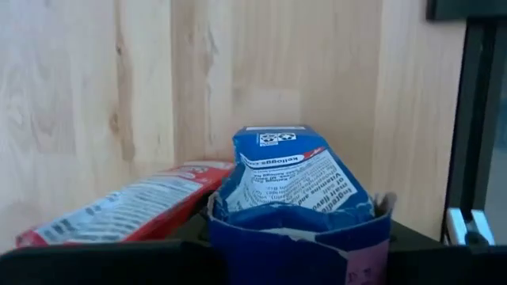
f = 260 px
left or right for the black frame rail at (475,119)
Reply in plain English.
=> Looks like right.
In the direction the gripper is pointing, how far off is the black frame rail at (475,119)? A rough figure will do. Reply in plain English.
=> 2 inches along the approach axis.
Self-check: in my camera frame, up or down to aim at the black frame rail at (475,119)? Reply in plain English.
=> Move up in the image.
